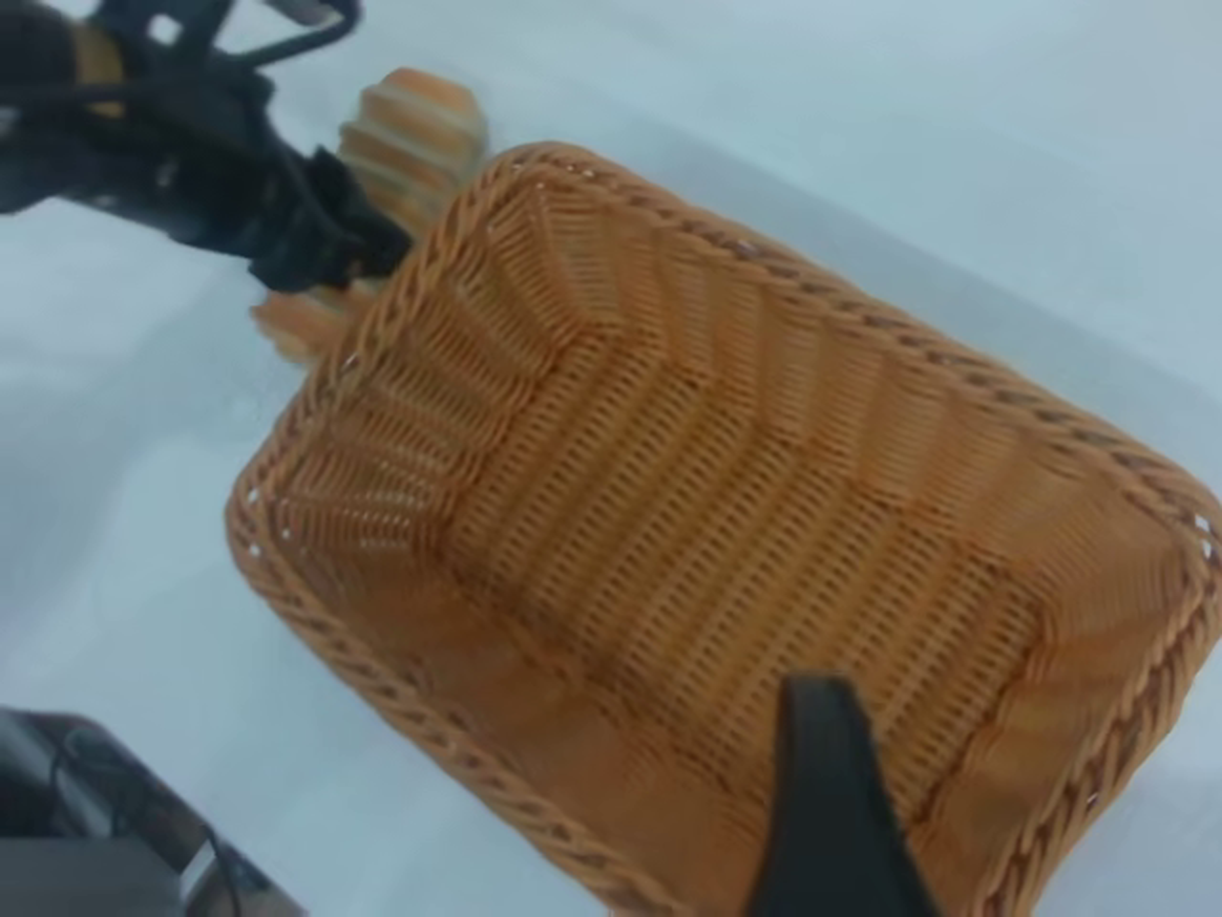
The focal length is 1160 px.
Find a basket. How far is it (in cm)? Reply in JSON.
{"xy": [621, 469], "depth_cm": 46.5}
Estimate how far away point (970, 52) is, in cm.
49.2
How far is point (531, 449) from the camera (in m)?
0.477
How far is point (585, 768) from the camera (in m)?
0.389
